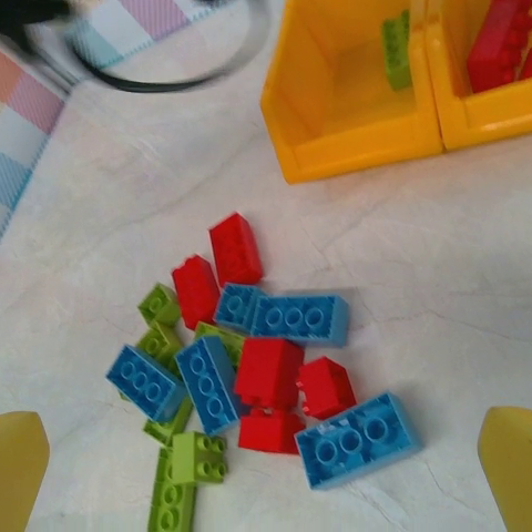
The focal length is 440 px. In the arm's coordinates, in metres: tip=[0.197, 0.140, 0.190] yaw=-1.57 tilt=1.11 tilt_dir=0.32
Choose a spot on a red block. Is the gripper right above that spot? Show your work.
Red block: at (238, 265)
Where the gripper would land: (452, 489)
Offset right in the picture ~ -0.119 m
Offset up in the picture ~ 0.167 m
Picture right, in the arm's axes = (cos(yaw), sin(yaw)) = (cos(-1.57), sin(-1.57)) = (0.001, -1.000)
Picture up, in the arm's axes = (-sin(yaw), cos(yaw)) = (1.000, 0.001)
Move = offset right * picture right + offset up * picture up = -0.119 * (0.001, -1.000) + 0.167 * (1.000, 0.001) = (0.167, 0.119) m
Goal = tip + move = (0.197, 0.140) + (0.167, 0.119) = (0.364, 0.259) m
Length of the move = sqrt(0.167**2 + 0.119**2) = 0.205 m
Lined up (within 0.02 m)? 0.205 >= 0.02, so no
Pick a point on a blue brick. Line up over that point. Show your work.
Blue brick: at (368, 437)
Where the gripper would land: (452, 489)
Offset right in the picture ~ -0.033 m
Offset up in the picture ~ 0.027 m
Picture right, in the arm's axes = (cos(yaw), sin(yaw)) = (cos(-1.57), sin(-1.57)) = (0.001, -1.000)
Picture up, in the arm's axes = (-sin(yaw), cos(yaw)) = (1.000, 0.001)
Move = offset right * picture right + offset up * picture up = -0.033 * (0.001, -1.000) + 0.027 * (1.000, 0.001) = (0.027, 0.033) m
Goal = tip + move = (0.197, 0.140) + (0.027, 0.033) = (0.224, 0.173) m
Length of the move = sqrt(0.027**2 + 0.033**2) = 0.043 m
Lined up before moving (within 0.02 m)? 0.043 >= 0.02, so no
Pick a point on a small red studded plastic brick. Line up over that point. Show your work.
Small red studded plastic brick: at (324, 382)
Where the gripper would land: (452, 489)
Offset right in the picture ~ -0.052 m
Offset up in the picture ~ 0.058 m
Picture right, in the arm's axes = (cos(yaw), sin(yaw)) = (cos(-1.57), sin(-1.57)) = (0.001, -1.000)
Picture up, in the arm's axes = (-sin(yaw), cos(yaw)) = (1.000, 0.001)
Move = offset right * picture right + offset up * picture up = -0.052 * (0.001, -1.000) + 0.058 * (1.000, 0.001) = (0.058, 0.052) m
Goal = tip + move = (0.197, 0.140) + (0.058, 0.052) = (0.255, 0.192) m
Length of the move = sqrt(0.058**2 + 0.052**2) = 0.078 m
Lined up before moving (within 0.02 m)? 0.078 >= 0.02, so no
